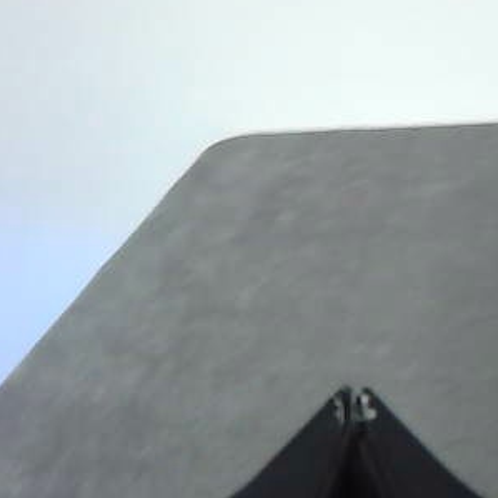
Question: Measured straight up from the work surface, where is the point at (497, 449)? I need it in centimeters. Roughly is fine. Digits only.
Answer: 0

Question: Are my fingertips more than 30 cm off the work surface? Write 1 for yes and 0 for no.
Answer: 0

